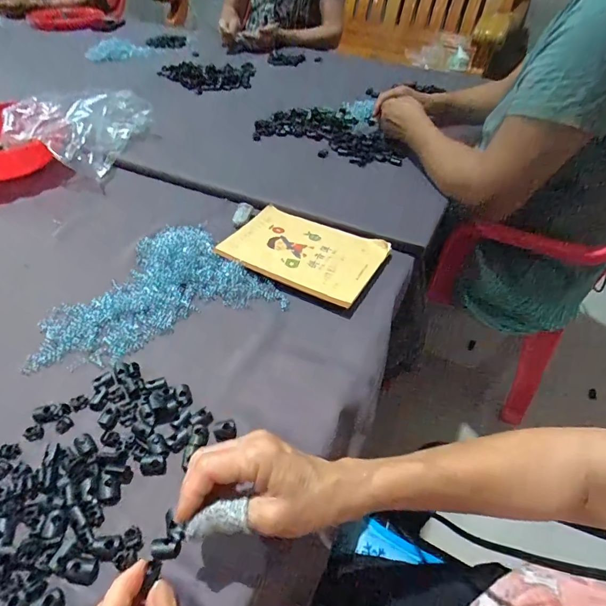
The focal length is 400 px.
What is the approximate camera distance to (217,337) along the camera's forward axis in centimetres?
48.3

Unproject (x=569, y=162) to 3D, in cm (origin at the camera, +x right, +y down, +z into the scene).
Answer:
(42.0, -22.2, 63.6)

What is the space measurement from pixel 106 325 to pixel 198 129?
92.3cm

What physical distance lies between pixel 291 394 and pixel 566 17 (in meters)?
0.56

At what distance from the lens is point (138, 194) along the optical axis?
73.9 centimetres

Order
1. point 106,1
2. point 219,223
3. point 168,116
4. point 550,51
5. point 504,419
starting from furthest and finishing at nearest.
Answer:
point 106,1 > point 168,116 > point 504,419 > point 219,223 > point 550,51

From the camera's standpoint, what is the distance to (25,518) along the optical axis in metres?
0.32

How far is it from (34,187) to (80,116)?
0.15 metres

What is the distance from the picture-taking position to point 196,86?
108.0 centimetres

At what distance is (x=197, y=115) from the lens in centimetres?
116.7

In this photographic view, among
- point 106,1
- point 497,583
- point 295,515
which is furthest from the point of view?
point 106,1

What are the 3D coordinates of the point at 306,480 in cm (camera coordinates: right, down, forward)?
(0.2, 12.0, 27.4)

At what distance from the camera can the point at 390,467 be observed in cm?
30.8

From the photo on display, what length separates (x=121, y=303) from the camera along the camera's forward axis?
491mm

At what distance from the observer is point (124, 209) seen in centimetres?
75.0

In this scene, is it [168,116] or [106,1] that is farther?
[106,1]

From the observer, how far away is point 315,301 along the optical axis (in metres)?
0.51

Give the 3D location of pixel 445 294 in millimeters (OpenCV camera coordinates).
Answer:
(308, -19, 875)

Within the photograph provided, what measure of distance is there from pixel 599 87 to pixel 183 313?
1.962 ft

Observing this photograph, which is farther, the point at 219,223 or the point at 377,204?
the point at 377,204

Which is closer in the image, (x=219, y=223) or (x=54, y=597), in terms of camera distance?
(x=54, y=597)

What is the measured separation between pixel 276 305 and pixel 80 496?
279mm

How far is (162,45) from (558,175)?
4.357ft
